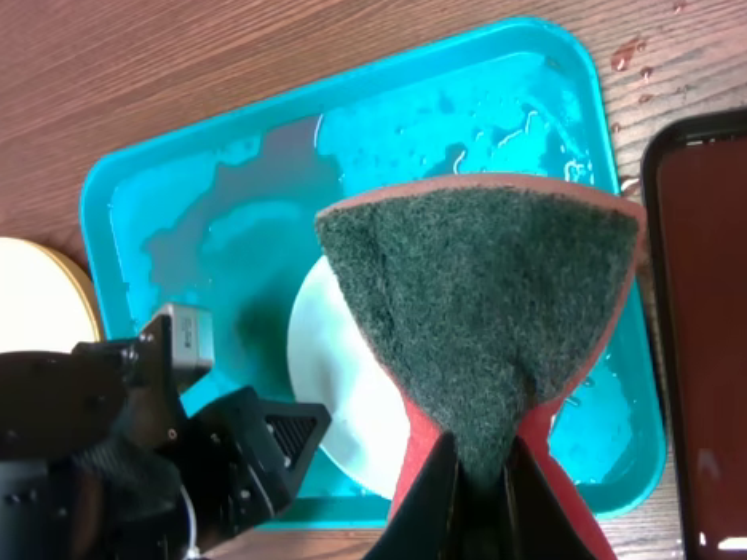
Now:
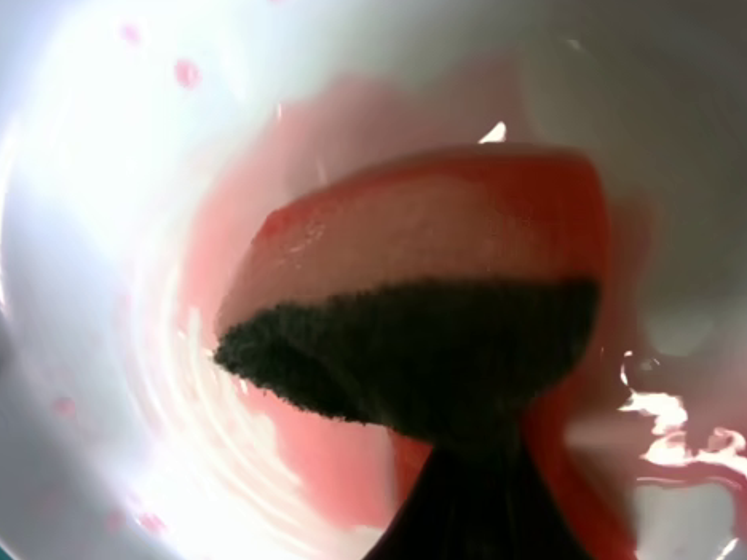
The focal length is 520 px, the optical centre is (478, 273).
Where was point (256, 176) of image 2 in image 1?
[307, 283]
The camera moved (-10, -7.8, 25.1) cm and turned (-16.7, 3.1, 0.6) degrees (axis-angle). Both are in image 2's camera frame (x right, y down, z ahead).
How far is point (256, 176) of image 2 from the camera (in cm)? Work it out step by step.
Same point in image 1: (307, 283)
Lens distortion: small
Corrected for the turn = (307, 283) rotated by (16.7, -3.1, -0.6) degrees = (267, 129)
Disparity in y = 129 − 176 = -47 px
Pixels from centre = 129 − 273 = -144 px
Depth = (focal length × move down − pixels from centre × move ahead) / disparity = (520 × (-7.8) − (-144) × 25.1) / (-47) = (-4056 − (-3614.4)) / (-47) = -441.6 / (-47) = 9.4 cm
